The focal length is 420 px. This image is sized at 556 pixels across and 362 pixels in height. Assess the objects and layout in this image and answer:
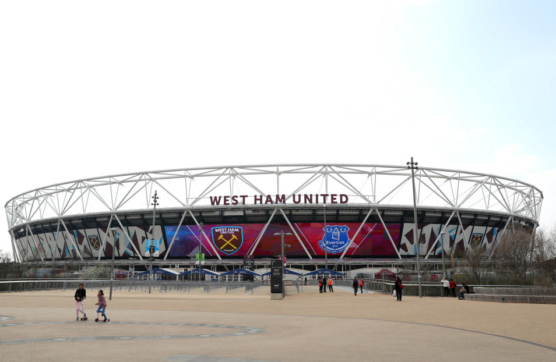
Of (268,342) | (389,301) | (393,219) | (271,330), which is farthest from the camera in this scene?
(393,219)

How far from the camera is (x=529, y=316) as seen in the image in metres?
17.1

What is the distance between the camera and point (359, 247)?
71187 millimetres

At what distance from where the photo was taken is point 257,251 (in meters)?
72.0

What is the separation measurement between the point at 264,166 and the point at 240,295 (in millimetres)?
34249

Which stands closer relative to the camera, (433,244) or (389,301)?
(389,301)

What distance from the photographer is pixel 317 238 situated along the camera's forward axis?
70805mm

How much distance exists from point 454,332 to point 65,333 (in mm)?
12282

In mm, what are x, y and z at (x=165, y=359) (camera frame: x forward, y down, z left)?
(8842, 3754, 2356)

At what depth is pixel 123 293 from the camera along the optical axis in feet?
137

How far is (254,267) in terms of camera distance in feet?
242

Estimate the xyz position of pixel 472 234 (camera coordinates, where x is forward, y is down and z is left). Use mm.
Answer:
(75468, 9676, -34787)

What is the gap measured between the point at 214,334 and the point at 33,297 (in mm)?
28692

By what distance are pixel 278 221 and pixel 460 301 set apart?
44.6m

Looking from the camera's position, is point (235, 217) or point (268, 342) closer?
point (268, 342)

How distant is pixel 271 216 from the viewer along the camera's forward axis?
69.1 meters

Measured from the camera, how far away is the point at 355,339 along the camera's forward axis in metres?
11.8

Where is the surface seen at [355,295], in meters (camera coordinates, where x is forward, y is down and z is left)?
(36.12, 9.83, -6.67)

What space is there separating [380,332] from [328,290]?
3506 centimetres

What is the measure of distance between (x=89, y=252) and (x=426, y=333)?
77975mm

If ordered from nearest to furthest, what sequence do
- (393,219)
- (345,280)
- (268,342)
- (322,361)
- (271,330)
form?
(322,361) < (268,342) < (271,330) < (345,280) < (393,219)

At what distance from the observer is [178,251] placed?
7439 centimetres

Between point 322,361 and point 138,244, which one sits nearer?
point 322,361
